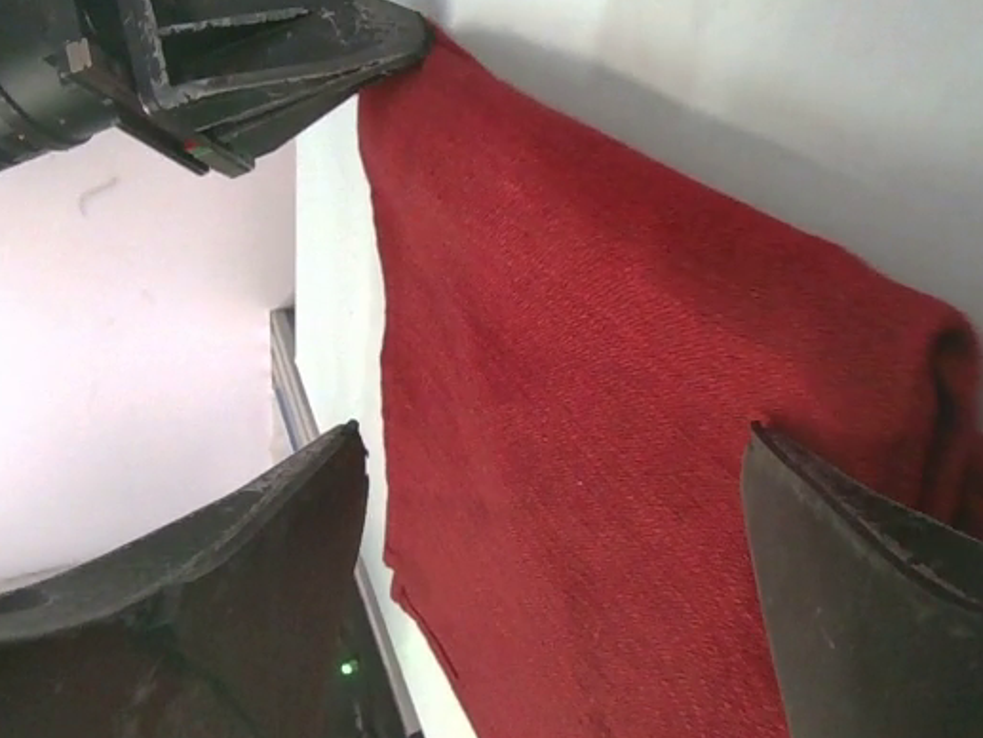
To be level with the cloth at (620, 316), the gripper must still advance 3.3cm.
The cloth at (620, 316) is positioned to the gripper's right.
